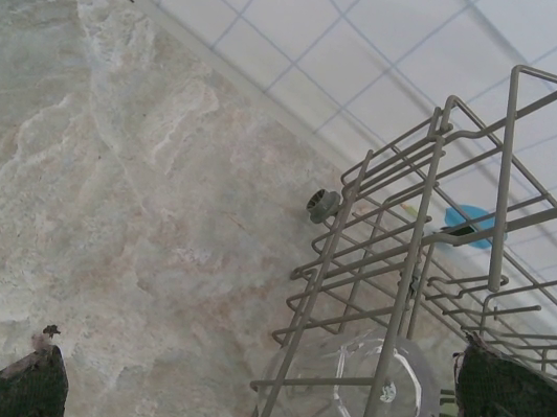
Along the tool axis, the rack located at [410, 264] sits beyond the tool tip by 4 inches.
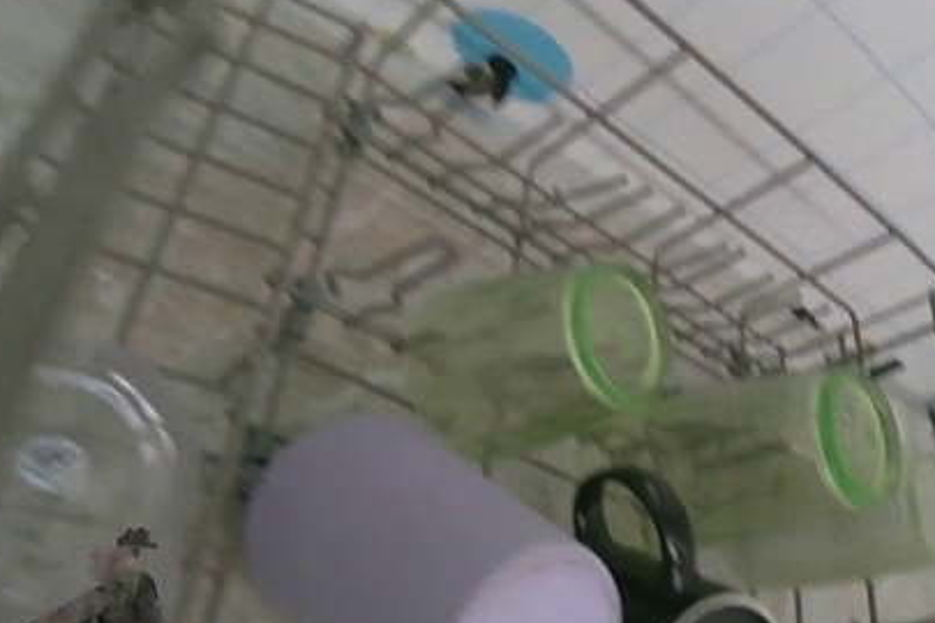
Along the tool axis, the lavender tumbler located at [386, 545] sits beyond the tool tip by 5 inches.
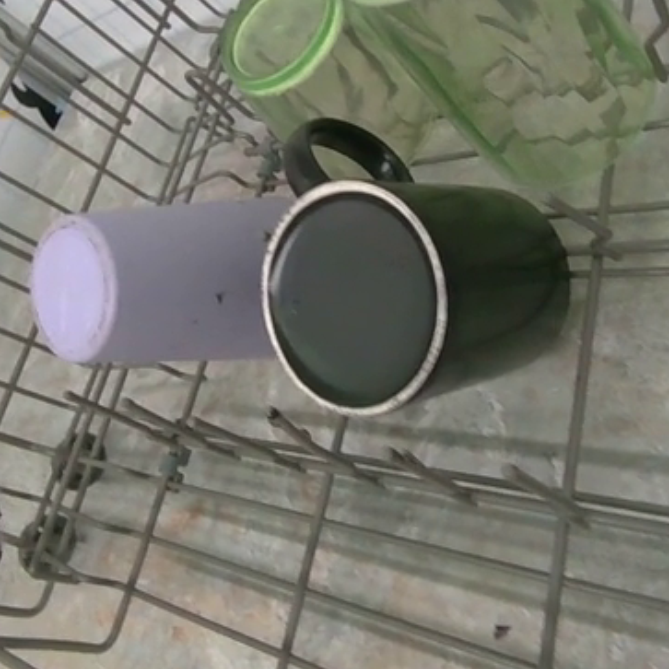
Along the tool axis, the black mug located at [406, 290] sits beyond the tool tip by 5 inches.
